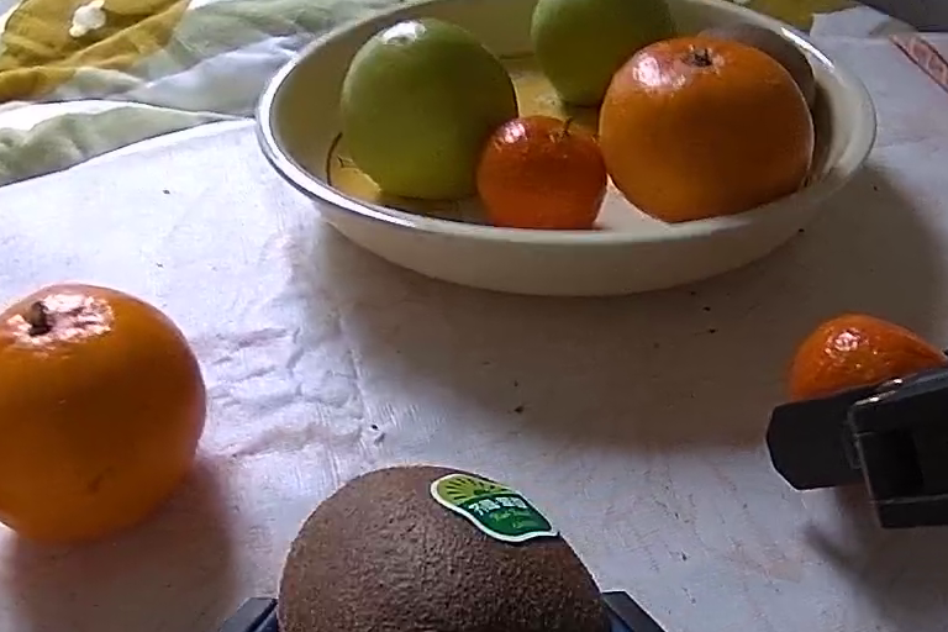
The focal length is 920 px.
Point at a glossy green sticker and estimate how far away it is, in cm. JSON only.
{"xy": [499, 511], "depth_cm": 13.3}
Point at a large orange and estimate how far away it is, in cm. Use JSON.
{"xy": [80, 394], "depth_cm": 17.9}
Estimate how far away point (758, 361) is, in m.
0.23
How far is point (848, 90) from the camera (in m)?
0.27
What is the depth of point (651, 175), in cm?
22.7
